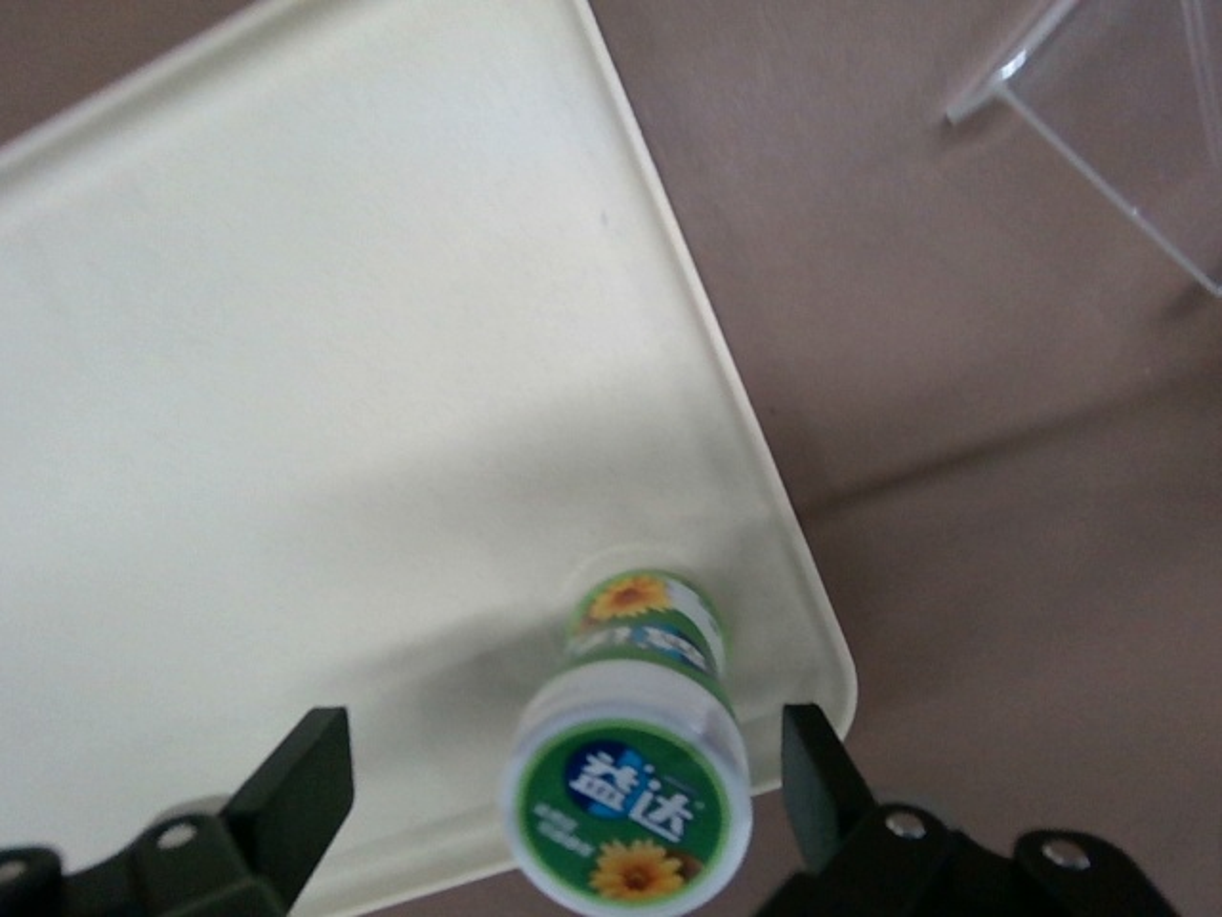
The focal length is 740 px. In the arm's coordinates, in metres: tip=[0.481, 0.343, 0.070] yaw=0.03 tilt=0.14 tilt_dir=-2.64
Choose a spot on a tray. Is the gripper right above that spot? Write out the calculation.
Tray: pixel (287, 383)
Spot straight below the gripper: (573, 712)
Gap right in the picture ≈ -0.104 m
Gap up in the picture ≈ 0.064 m
Picture right, in the arm's axes = (cos(yaw), sin(yaw)) = (cos(0.03), sin(0.03)) = (1.000, 0.030)
Picture up, in the arm's axes = (-sin(yaw), cos(yaw)) = (-0.030, 1.000)
Move = gap right × picture right + gap up × picture up = -0.104 × (1.000, 0.030) + 0.064 × (-0.030, 1.000) = (-0.106, 0.061) m
Goal = tip + move = (0.481, 0.343) + (-0.106, 0.061) = (0.375, 0.404) m
Length of the move = √((-0.106)² + 0.061²) = 0.122 m
Lined up (within 0.02 m)? 0.122 ≥ 0.02, so no
